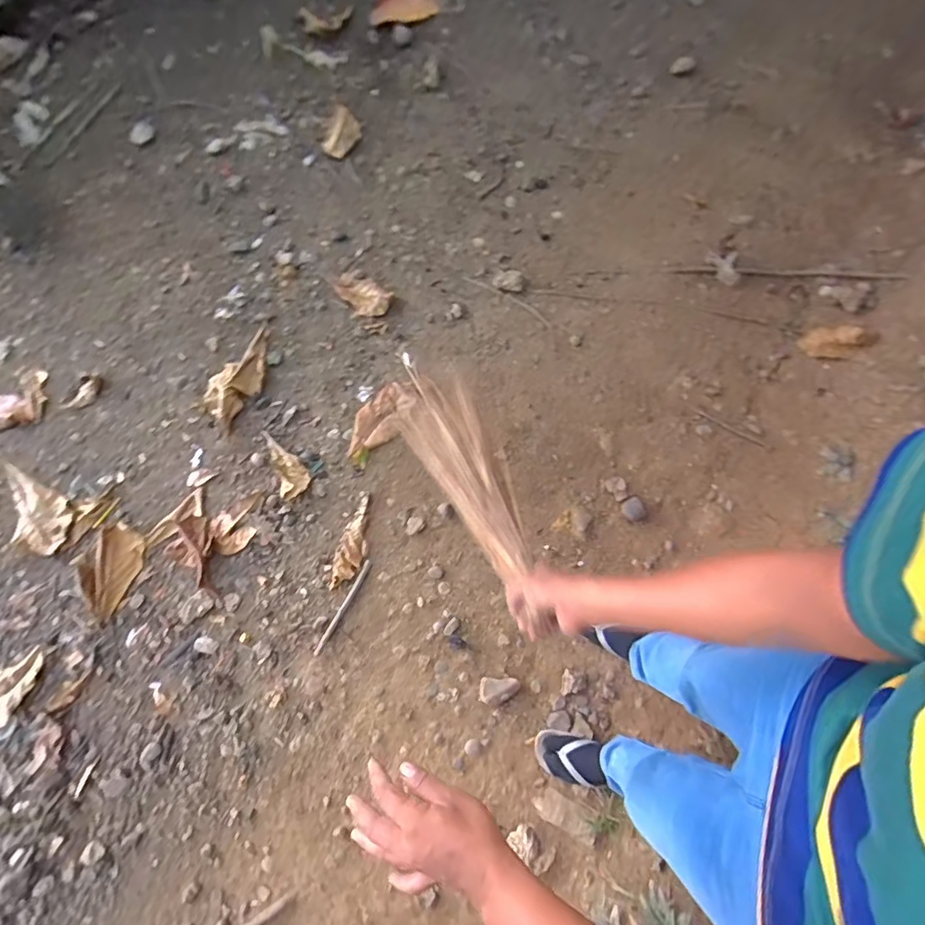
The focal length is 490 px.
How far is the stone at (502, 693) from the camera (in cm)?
112.0
